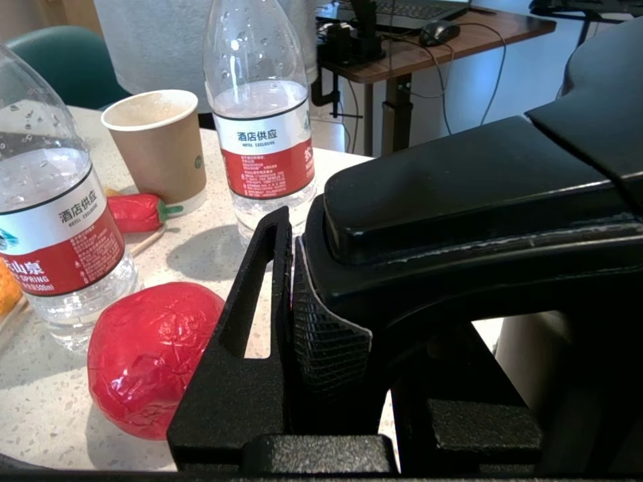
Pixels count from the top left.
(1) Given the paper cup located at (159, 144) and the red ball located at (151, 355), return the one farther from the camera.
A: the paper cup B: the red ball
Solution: A: the paper cup
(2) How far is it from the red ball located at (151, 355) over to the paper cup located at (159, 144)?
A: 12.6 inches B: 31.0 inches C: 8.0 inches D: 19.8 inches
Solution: C: 8.0 inches
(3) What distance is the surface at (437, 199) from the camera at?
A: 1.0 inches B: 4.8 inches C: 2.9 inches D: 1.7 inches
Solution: C: 2.9 inches
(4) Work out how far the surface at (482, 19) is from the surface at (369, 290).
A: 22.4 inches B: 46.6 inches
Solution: B: 46.6 inches
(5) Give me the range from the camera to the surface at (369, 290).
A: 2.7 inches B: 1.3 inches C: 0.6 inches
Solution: A: 2.7 inches
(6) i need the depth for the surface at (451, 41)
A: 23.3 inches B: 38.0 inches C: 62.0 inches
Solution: B: 38.0 inches
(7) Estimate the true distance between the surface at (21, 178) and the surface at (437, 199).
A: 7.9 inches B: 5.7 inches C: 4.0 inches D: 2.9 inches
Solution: A: 7.9 inches
